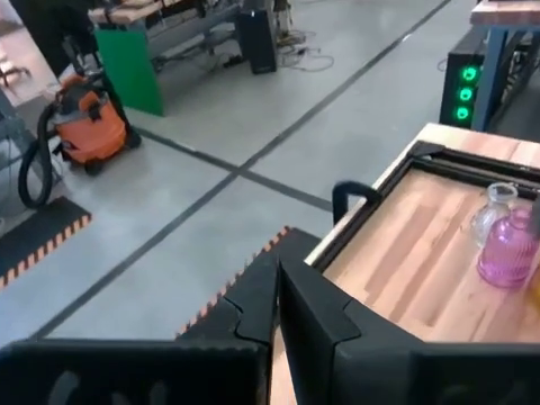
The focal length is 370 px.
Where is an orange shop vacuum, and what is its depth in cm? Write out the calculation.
Pixel: (82, 118)
Edge pixels: (21, 162), (120, 103)
Span in the image = sqrt((120 - 21)^2 + (162 - 103)^2) = 115 px
True span: about 85.5 cm
Depth = focal length * true span / span in the image = 370 * 85.5 / 115 = 275.1 cm
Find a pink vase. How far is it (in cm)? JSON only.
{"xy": [512, 242], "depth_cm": 49.8}
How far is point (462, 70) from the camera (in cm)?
200.2
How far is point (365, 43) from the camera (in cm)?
377.2
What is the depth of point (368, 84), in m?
3.06
